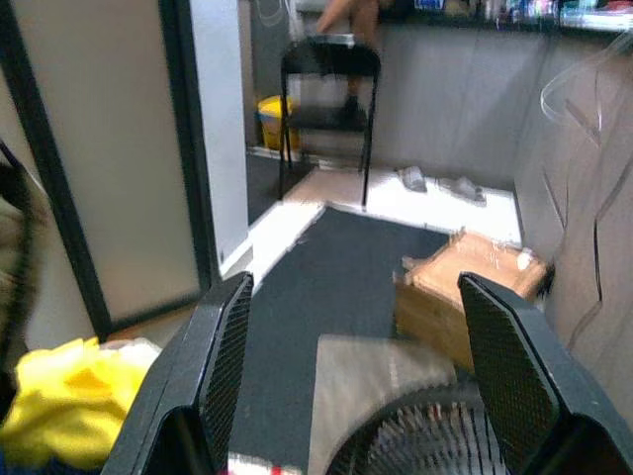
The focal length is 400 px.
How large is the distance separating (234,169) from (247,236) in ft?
0.811

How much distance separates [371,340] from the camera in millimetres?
1113

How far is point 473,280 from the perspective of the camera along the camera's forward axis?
0.351ft

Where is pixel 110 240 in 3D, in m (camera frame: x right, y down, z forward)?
(-0.490, 0.021, 0.931)

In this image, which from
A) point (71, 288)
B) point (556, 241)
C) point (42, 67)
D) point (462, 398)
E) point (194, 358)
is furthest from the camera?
point (556, 241)

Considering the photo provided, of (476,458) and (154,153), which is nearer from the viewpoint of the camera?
(476,458)

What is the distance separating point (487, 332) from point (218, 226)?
1084 millimetres

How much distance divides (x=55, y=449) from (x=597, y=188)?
1.058 m

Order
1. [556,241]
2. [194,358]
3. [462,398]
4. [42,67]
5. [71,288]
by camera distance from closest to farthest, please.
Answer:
1. [194,358]
2. [462,398]
3. [42,67]
4. [71,288]
5. [556,241]

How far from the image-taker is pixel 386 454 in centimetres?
34.9

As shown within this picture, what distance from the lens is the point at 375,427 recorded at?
346 mm

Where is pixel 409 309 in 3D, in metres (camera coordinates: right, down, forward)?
(0.250, 0.209, 1.075)

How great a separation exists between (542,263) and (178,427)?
3.931 feet

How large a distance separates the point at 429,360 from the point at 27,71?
1.098 m

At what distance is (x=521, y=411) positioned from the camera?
0.076 metres

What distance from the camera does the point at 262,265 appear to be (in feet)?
4.508

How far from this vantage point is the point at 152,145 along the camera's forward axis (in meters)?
0.911

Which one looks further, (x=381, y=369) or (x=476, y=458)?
(x=381, y=369)

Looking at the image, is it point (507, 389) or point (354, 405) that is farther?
point (354, 405)

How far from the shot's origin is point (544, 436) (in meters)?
0.069

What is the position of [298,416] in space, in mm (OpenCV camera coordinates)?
(-46, 432, 928)

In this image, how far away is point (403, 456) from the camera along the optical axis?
1.128 ft

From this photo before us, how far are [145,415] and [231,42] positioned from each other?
1.106 meters
